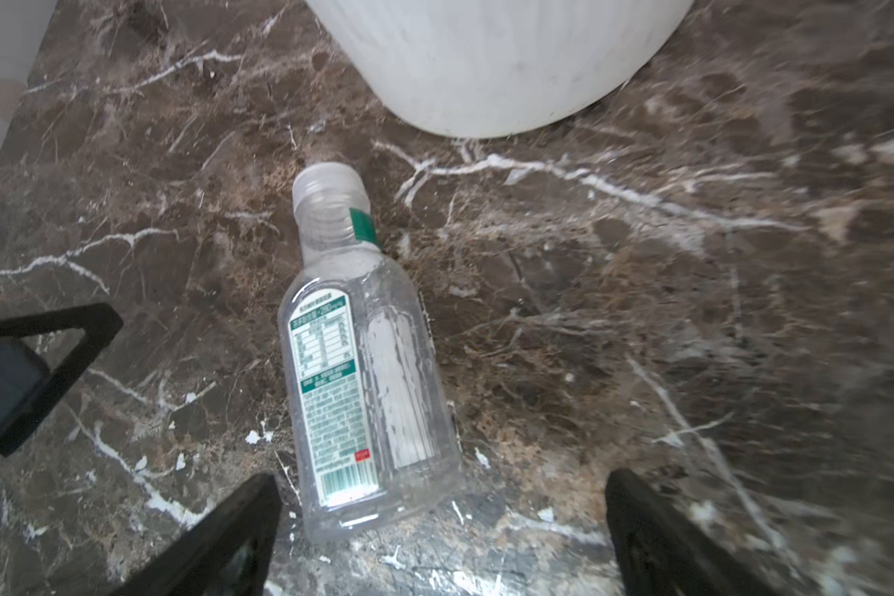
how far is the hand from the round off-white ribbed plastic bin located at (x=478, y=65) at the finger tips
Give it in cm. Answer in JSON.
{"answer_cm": 15.5}
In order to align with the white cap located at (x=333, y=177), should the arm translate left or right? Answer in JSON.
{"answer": "left"}
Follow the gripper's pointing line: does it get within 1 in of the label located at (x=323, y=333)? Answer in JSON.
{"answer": false}
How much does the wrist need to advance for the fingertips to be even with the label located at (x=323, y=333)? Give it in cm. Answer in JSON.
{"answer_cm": 6.0}
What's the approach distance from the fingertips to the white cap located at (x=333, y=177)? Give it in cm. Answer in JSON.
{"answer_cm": 11.6}
